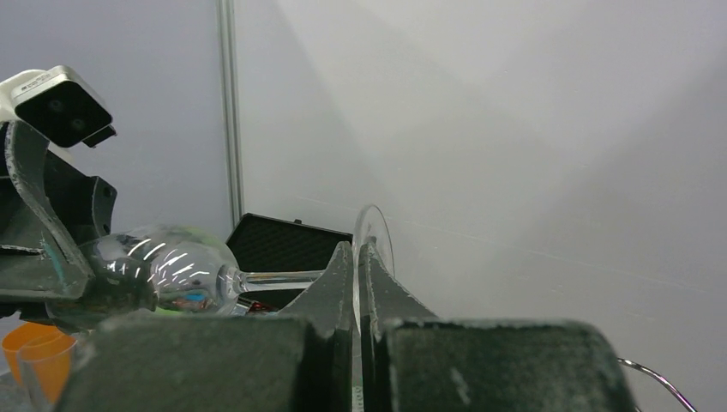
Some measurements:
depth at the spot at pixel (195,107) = 92.9 cm
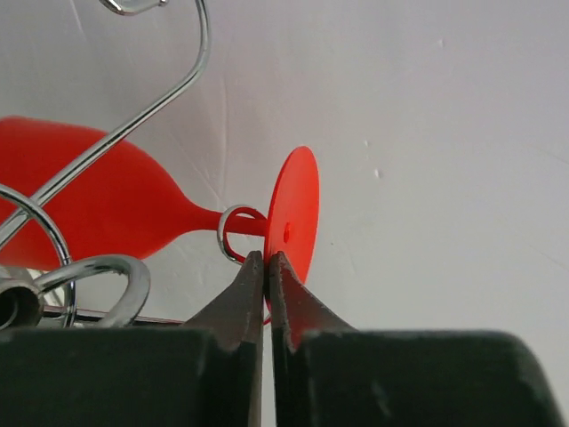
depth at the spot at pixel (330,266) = 30.0 cm
